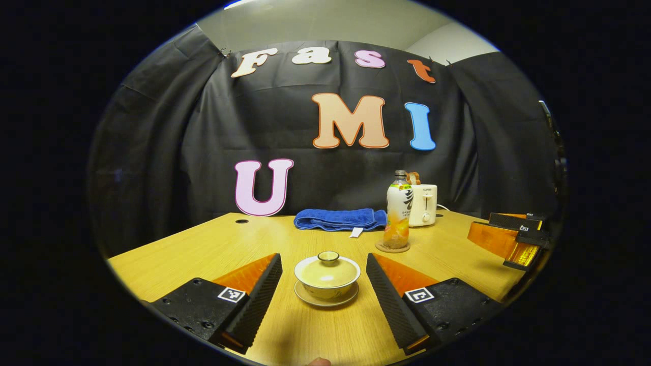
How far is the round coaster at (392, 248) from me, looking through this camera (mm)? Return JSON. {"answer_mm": 352}
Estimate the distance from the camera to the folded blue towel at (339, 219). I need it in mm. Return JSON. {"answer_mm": 579}
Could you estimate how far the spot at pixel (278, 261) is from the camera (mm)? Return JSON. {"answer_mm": 132}
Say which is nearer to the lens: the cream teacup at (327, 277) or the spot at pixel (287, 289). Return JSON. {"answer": "cream teacup at (327, 277)"}
